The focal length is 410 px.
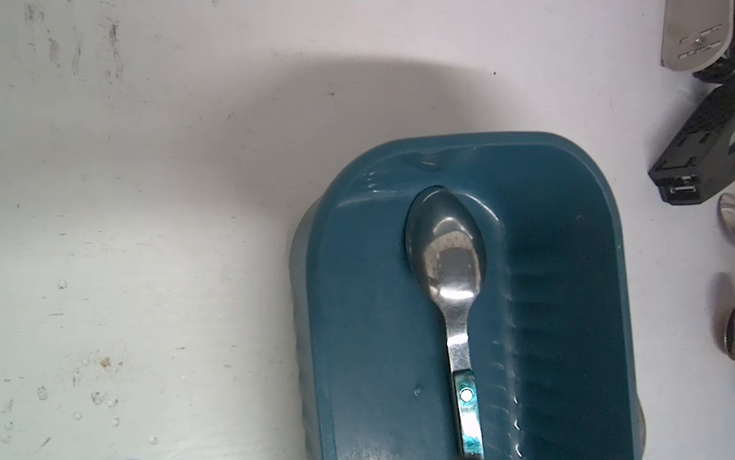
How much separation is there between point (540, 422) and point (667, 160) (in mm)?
206

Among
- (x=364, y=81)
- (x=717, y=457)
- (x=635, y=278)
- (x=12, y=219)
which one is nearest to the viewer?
(x=12, y=219)

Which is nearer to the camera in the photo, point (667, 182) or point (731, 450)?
point (667, 182)

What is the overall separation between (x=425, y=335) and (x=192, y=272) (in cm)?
13.6

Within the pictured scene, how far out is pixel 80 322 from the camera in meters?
0.164

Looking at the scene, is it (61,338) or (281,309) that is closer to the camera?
(61,338)

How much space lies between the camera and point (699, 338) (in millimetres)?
366

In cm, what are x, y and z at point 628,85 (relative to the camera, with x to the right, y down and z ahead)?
(18.5, -9.7, 33.7)

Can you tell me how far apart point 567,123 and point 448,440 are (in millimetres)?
211

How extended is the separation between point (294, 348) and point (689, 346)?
1.062ft

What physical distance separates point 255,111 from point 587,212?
0.174 metres

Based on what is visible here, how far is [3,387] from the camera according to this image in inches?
5.88

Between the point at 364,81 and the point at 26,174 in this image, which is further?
the point at 364,81

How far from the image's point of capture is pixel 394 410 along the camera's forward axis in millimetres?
234

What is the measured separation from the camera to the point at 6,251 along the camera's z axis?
0.152 metres

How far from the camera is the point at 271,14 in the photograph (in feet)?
0.696

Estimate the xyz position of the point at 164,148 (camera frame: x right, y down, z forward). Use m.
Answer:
(-0.097, -0.036, 0.184)

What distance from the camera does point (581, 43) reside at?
0.316 meters

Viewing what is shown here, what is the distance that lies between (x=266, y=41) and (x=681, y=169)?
0.297 metres

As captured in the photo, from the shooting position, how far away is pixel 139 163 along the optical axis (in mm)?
179

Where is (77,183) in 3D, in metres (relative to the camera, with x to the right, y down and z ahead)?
(-0.130, -0.020, 0.166)

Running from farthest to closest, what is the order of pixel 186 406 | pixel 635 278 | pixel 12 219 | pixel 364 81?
pixel 635 278 → pixel 364 81 → pixel 186 406 → pixel 12 219

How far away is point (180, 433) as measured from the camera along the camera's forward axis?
0.182 m
